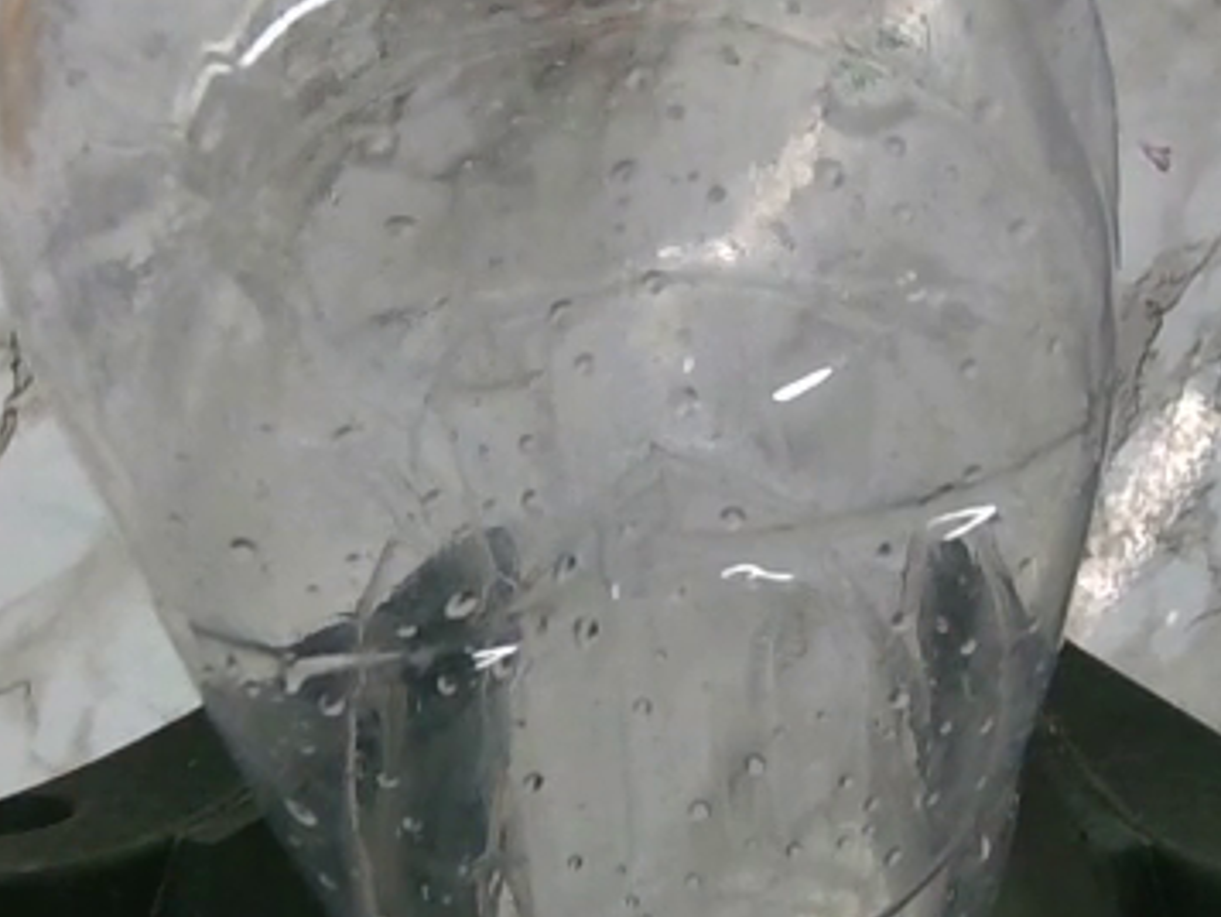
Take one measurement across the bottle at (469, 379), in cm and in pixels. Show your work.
Real span ≈ 27.4 cm
Opposite edges: (42, 379), (1106, 379)
Span in the image = 1106 - 42 = 1064 px
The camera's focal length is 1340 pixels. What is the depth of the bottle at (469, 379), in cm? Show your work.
Distance = focal length * real span / span in the image = 1340 * 27.4 / 1064 = 34.5 cm
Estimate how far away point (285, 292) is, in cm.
34.5
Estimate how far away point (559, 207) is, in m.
0.353
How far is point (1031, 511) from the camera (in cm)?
35.0
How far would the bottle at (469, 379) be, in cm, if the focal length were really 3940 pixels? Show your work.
Distance = focal length * real span / span in the image = 3940 * 27.4 / 1064 = 101.5 cm
